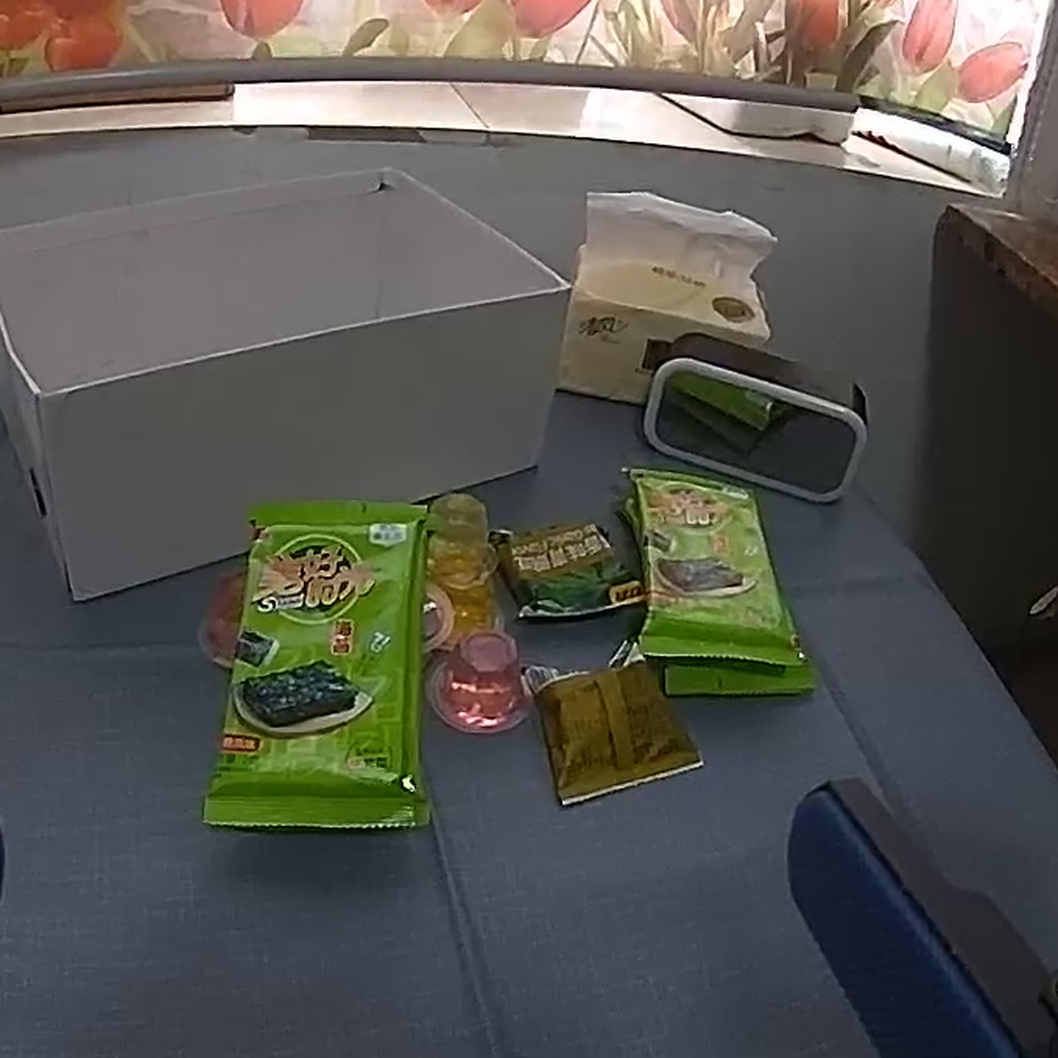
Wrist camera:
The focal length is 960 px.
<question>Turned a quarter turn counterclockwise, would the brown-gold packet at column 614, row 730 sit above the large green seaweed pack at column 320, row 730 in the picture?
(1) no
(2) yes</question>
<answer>(2)</answer>
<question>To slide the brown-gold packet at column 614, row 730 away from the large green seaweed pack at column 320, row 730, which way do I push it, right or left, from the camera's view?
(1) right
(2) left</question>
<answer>(1)</answer>
